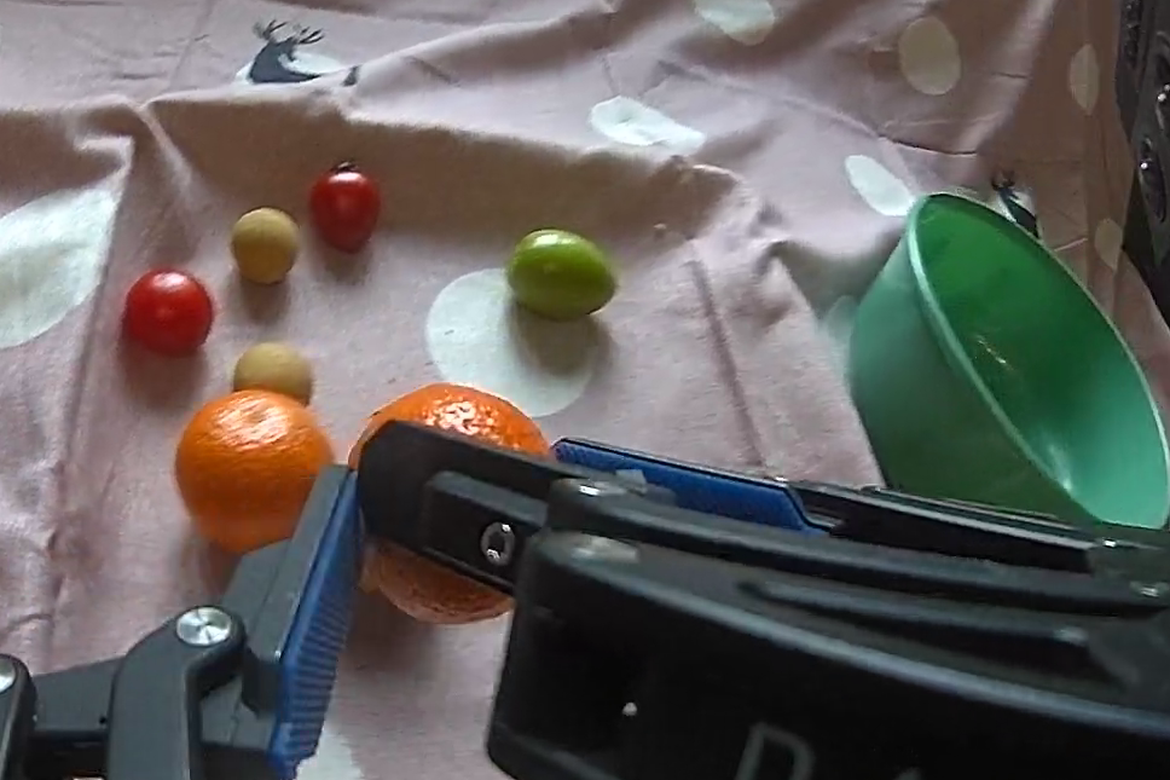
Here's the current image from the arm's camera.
- If the red tomato at <167, 311> and the green fruit at <556, 272> swapped places, would the red tomato at <167, 311> end up farther left in the picture?
= no
- Which of the green fruit at <556, 272> or the orange at <254, 452> has the larger y coordinate if y increases upward in the image?
= the green fruit
- If a robot told to pick up whichever of the orange at <254, 452> or the green fruit at <556, 272> is on the left grabbed the wrong one, which did it grab?
= the green fruit
- Sorting the image centre and the red tomato at <167, 311> by x ascending, which comes first, the centre or the object?
= the object
- Under the rule 'ignore the green fruit at <556, 272> unless it is the nearer of it and the orange at <254, 452> to the lens', is the green fruit at <556, 272> ignored?
= yes
